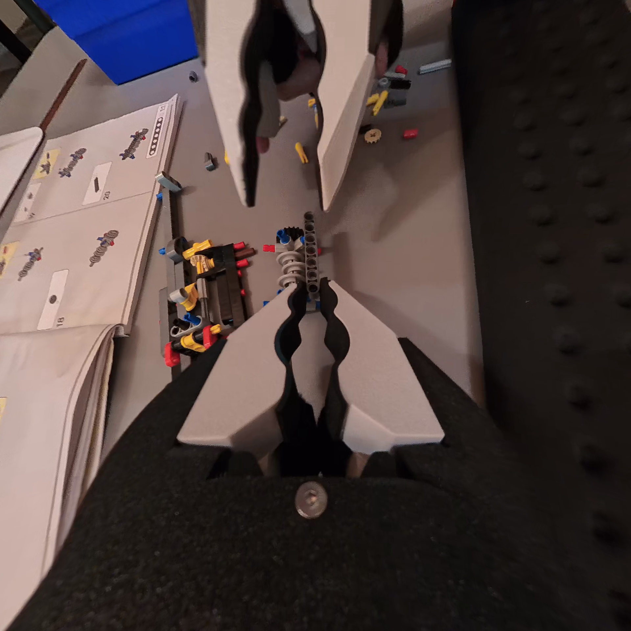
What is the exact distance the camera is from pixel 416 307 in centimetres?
15.5

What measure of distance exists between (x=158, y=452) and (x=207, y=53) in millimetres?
170

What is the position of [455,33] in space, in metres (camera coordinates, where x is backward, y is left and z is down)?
(-0.211, -0.112, -0.225)

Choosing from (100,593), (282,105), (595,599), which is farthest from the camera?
(282,105)

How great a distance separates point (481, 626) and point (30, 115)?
0.65 m

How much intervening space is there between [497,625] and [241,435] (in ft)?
0.17

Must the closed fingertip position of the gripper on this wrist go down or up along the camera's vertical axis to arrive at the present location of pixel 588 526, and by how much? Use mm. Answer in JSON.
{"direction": "down", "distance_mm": 88}

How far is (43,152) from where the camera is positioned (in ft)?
1.07

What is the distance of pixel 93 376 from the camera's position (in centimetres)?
17.8

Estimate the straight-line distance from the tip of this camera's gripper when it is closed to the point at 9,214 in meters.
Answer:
0.40

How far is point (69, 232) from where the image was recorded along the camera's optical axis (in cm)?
25.7

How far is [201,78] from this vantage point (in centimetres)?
30.3

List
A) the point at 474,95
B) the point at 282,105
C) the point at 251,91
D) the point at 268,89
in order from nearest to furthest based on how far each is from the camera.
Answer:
the point at 251,91, the point at 268,89, the point at 474,95, the point at 282,105

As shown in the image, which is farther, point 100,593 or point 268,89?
point 268,89

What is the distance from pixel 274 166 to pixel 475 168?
0.15 metres

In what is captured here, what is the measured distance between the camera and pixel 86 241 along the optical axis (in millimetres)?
245

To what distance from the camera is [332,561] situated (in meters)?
0.04

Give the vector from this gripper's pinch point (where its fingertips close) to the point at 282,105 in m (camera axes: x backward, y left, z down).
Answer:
(-0.098, 0.031, -0.184)

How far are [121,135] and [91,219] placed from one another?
0.12m

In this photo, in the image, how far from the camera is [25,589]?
0.15 m

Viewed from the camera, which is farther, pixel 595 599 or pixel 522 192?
pixel 522 192

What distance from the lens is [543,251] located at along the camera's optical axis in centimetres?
12.8

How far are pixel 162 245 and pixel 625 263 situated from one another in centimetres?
29.1

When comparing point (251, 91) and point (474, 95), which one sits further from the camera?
point (474, 95)

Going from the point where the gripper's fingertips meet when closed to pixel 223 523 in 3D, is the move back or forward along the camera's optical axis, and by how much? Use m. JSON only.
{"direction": "back", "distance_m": 0.106}

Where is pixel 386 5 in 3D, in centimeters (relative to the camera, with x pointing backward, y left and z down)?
(-10.5, -2.8, -12.3)

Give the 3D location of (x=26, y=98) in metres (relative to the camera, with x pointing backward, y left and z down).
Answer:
(-0.411, 0.449, -0.337)
